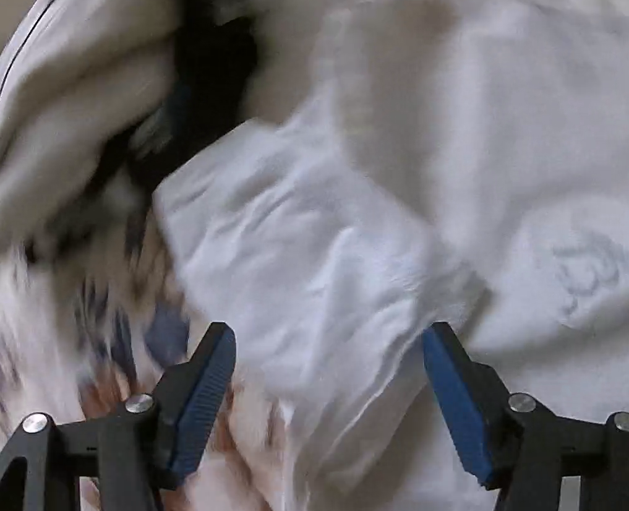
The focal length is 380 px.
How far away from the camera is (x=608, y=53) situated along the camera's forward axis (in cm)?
15.1

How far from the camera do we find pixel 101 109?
0.231 metres

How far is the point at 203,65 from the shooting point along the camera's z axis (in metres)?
0.256

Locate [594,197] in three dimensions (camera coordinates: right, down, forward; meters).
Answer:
(0.138, -0.026, 0.150)

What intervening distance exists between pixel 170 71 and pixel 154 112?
3.3 cm

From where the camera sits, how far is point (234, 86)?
0.268 meters

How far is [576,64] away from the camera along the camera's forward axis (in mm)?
162

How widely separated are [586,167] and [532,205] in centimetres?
3.6

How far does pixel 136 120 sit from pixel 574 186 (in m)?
0.286

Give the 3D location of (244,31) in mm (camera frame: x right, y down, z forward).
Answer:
(-59, -180, 270)

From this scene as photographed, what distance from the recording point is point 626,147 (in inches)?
5.55

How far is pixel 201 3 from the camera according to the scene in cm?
25.1

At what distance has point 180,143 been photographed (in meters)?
0.261

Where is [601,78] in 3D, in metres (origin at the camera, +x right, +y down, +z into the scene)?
(0.162, -0.097, 0.153)

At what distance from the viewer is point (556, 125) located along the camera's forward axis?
16.4cm
